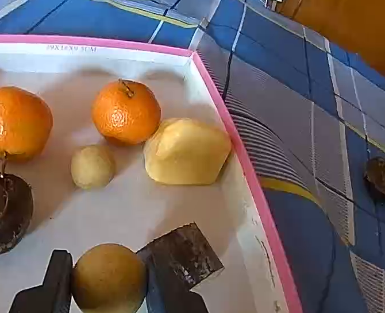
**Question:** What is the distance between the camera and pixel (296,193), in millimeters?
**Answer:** 224

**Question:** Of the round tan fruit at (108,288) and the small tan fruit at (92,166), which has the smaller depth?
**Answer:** round tan fruit

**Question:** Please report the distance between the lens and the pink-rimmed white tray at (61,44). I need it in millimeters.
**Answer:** 223

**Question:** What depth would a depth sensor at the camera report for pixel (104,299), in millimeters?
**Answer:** 101

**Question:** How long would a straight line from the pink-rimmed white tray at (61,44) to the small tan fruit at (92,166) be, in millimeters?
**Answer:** 104

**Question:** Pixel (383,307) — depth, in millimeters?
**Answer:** 218

